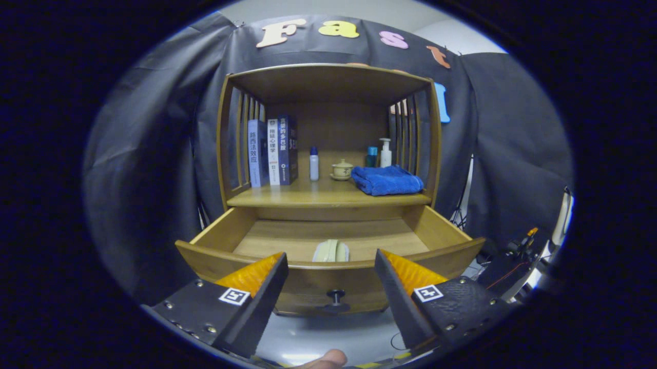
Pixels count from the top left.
i need the depth for the countertop @ x=318, y=195
I need it in millimeters. 442 mm.
At what distance from the camera does the pump bottle @ x=385, y=152 appear? I need it in millimeters. 622 mm.
Find the distance between the folded blue towel @ x=387, y=180 and the camera. I need it in millimeters. 418 mm.
How far is the surface at x=302, y=199 to the folded blue towel @ x=387, y=180? I need it in millimeters. 225 mm.
How far is the lidded cup @ x=342, y=169 from me, looking through this camera? I need it in millimeters. 589 mm.
At what distance from the camera does the small white bottle @ x=314, y=164 appear? I need it in millimeters. 584 mm.
If I'm looking through this camera, how far away is the surface at x=239, y=276? I need it in millimeters. 88 mm.
Roughly how far is the lidded cup @ x=342, y=169 from the countertop @ x=318, y=195 in the actual scene? I need it in millimeters. 192 mm.
